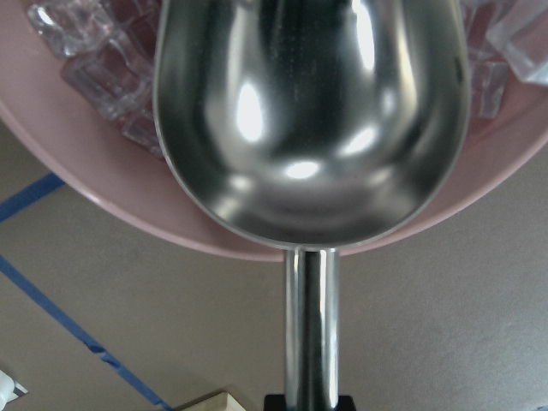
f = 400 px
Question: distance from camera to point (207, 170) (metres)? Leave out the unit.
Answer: 0.132

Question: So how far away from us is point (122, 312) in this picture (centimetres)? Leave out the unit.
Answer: 28.7

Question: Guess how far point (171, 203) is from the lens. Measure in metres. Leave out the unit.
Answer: 0.152

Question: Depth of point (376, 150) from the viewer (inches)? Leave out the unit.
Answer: 5.2

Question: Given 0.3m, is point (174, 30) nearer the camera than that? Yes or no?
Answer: Yes.

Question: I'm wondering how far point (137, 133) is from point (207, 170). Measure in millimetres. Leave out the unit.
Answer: 45

